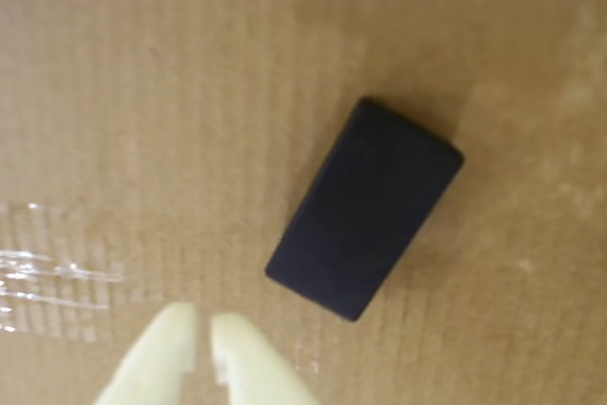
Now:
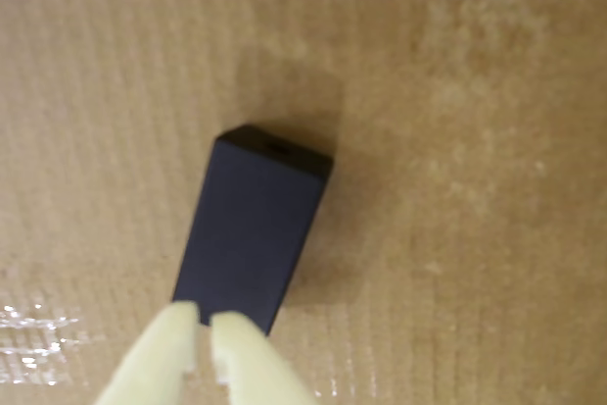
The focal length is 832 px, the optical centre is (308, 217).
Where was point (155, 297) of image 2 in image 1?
[228, 262]
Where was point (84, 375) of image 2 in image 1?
[130, 336]
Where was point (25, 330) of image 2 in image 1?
[75, 282]
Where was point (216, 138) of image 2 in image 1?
[359, 102]
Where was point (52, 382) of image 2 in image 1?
[90, 340]
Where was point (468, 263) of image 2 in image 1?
[560, 264]
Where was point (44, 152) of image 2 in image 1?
[140, 93]
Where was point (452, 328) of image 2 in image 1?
[531, 326]
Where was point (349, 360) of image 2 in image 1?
[419, 348]
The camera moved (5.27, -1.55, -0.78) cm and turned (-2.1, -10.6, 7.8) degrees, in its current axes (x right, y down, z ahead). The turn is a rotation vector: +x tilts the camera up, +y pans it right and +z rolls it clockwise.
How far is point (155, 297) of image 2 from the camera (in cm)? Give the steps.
Same point in image 1: (228, 262)
Lens distortion: small
Without the rotation = (228, 262) rotated by (2.1, 10.6, -7.8) degrees = (387, 231)
Parallax in x = 387 - 155 = 232 px
Pixels from centre = 387 - 308 = 79 px
Depth = (focal length * move right - pixels from centre * move ahead) / parallax = (832 * 5.27 - 79 * (-0.78)) / 232 = (4384.64 - (-61.62)) / 232 = 4446.26 / 232 = 19.2 cm
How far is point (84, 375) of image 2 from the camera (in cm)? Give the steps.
Same point in image 1: (130, 336)
Lens distortion: small
Without the rotation = (130, 336) rotated by (2.1, 10.6, -7.8) degrees = (302, 315)
Parallax in x = 302 - 84 = 218 px
Pixels from centre = 302 - 308 = -6 px
Depth = (focal length * move right - pixels from centre * move ahead) / parallax = (832 * 5.27 - (-6) * (-0.78)) / 218 = (4384.64 - 4.68) / 218 = 4379.96 / 218 = 20.1 cm
